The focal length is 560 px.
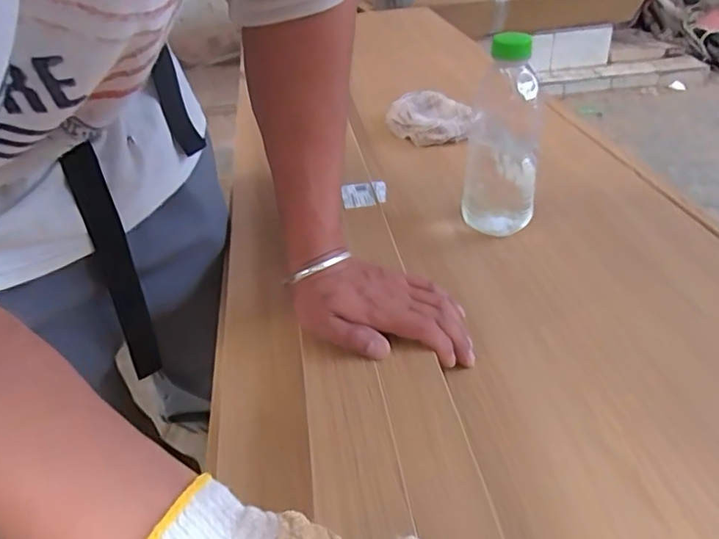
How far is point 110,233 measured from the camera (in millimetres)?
548

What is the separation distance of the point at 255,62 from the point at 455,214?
33.4 centimetres

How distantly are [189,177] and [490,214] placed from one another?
1.145ft

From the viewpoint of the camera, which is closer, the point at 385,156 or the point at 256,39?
the point at 256,39

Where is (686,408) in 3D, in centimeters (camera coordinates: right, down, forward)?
(26.1, 11.1, 44.3)

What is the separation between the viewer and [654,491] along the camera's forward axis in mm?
388

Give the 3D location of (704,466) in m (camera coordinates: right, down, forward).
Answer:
(0.250, 0.143, 0.401)

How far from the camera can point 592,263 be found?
2.012 feet

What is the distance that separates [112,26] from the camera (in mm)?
287

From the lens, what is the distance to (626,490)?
0.391 m

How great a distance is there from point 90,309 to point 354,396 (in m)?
0.316

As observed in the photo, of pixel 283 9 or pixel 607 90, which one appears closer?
pixel 283 9

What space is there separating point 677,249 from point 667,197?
0.360 ft

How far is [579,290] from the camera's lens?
57.7 cm

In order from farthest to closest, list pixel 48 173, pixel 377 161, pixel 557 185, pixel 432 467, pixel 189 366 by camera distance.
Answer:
pixel 377 161, pixel 557 185, pixel 189 366, pixel 48 173, pixel 432 467

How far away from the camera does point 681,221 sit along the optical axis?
66.2cm

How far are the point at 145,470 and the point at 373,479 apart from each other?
0.172 m

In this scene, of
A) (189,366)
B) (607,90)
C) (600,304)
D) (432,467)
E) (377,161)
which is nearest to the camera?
(432,467)

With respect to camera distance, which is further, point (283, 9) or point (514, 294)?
point (514, 294)

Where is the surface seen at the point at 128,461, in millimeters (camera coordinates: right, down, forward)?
(-103, 86, 252)

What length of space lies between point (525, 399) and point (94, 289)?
17.09 inches

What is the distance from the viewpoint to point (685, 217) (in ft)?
2.179

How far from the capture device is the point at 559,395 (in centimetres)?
46.6
